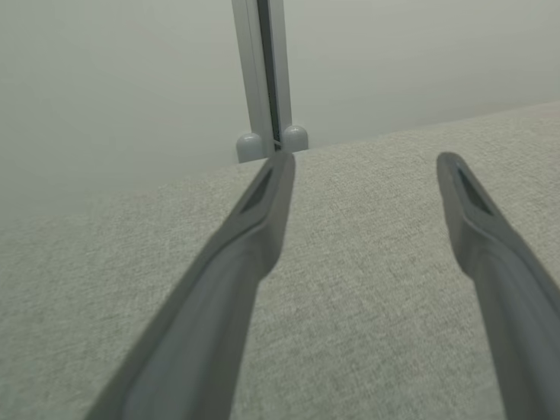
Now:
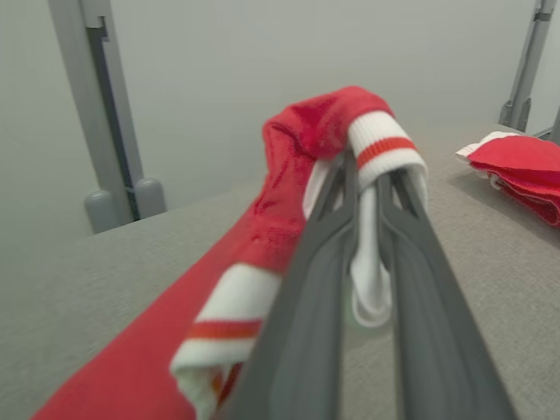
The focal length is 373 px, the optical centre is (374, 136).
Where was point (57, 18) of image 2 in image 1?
out of view
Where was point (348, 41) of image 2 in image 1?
out of view
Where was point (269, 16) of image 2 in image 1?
out of view
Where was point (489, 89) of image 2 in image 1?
out of view
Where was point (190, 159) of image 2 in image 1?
[337, 110]
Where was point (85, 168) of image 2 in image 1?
[240, 108]
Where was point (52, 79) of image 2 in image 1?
[218, 9]
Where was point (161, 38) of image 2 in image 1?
out of view
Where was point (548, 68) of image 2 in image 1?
out of view
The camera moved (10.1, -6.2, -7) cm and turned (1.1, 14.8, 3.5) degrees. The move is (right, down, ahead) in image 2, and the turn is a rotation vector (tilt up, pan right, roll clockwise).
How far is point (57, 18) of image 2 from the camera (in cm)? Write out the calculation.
Match in image 1: out of view, so can't triangulate
Depth by eye: about 45.0 cm
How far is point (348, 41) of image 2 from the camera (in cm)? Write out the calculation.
Match in image 1: out of view, so can't triangulate
Depth by eye: about 72.1 cm
